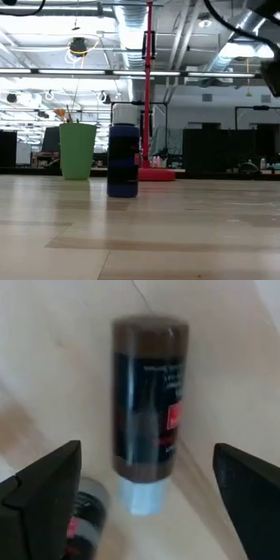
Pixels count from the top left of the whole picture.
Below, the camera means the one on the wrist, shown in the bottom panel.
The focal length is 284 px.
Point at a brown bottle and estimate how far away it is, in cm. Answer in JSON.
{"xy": [145, 402], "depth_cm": 11.9}
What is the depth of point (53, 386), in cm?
16.1
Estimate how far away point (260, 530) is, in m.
0.076
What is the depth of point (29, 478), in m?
0.074
